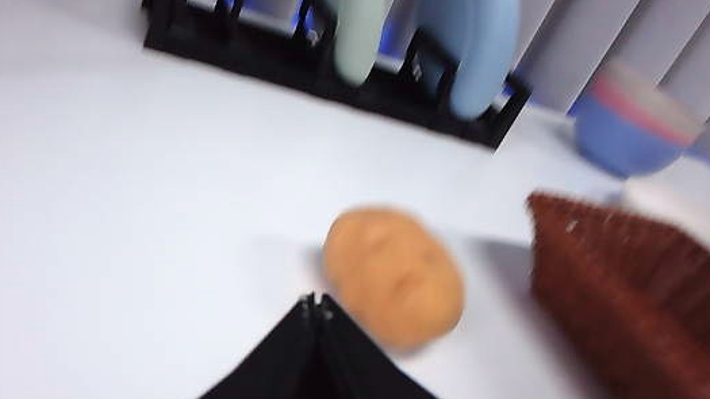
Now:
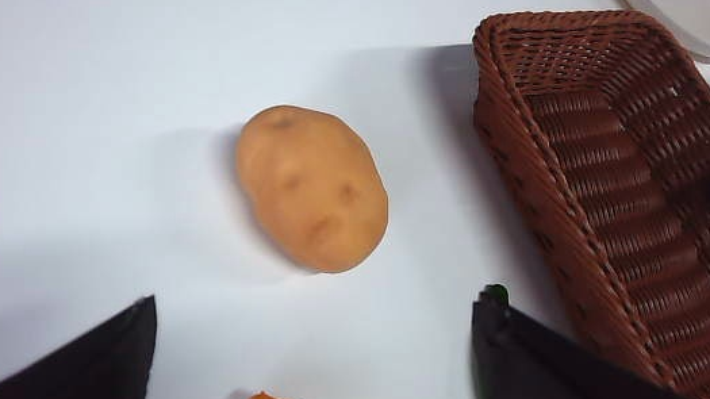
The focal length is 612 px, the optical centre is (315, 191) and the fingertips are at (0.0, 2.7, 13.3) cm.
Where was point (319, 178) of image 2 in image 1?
[404, 238]
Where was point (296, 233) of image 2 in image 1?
[382, 288]
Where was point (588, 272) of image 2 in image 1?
[649, 351]
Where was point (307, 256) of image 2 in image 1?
[391, 317]
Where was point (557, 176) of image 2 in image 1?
[612, 277]
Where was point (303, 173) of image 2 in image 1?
[391, 235]
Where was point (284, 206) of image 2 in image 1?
[372, 262]
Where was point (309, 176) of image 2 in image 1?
[396, 236]
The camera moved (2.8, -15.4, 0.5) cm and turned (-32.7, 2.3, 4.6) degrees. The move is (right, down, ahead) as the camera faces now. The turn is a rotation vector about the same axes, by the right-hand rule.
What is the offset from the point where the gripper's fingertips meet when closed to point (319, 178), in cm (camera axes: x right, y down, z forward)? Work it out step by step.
In image 1: (404, 238)
Lens distortion: small
Corrected for the turn = (404, 238) rotated by (32.7, -2.3, -4.6) degrees = (377, -145)
Shift in y = -145 - 178 = -323 px
Pixels from centre = -145 - 191 = -336 px
Depth = (focal length × move down - pixels from centre × move ahead) / shift = (612 × (-15.4) - (-336) × 0.5) / (-323) = (-9424.8 - (-168)) / (-323) = -9256.8 / (-323) = 28.7 cm
Right of the camera = (x - centre x) × depth / focal length = (319 - 315) × 28.7 / 612 = 0.2 cm
Down from the camera = (y - centre y) × depth / focal length = (178 - 191) × 28.7 / 612 = -0.6 cm
From the fingertips = (right, down, depth) - fingertips = (0.2, -0.6, 28.7) - (0.0, 2.7, 13.3) = (0.2, -3.3, 15.4) cm
Would closing now pinch that exact spot? no
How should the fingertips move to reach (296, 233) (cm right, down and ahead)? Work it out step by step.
In image 1: (382, 288)
Lens distortion: small
Corrected for the turn = (382, 288) rotated by (32.7, -2.3, -4.6) degrees = (354, -82)
Shift in y = -82 - 233 = -315 px
Pixels from centre = -82 - 191 = -273 px
Depth = (focal length × move down - pixels from centre × move ahead) / shift = (612 × (-15.4) - (-273) × 0.5) / (-315) = (-9424.8 - (-136.5)) / (-315) = -9288.3 / (-315) = 29.5 cm
Right of the camera = (x - centre x) × depth / focal length = (296 - 315) × 29.5 / 612 = -0.9 cm
Down from the camera = (y - centre y) × depth / focal length = (233 - 191) × 29.5 / 612 = 2.0 cm
From the fingertips = (right, down, depth) - fingertips = (-0.9, 2.0, 29.5) - (0.0, 2.7, 13.3) = (-0.9, -0.7, 16.2) cm
Would closing now pinch that exact spot? no
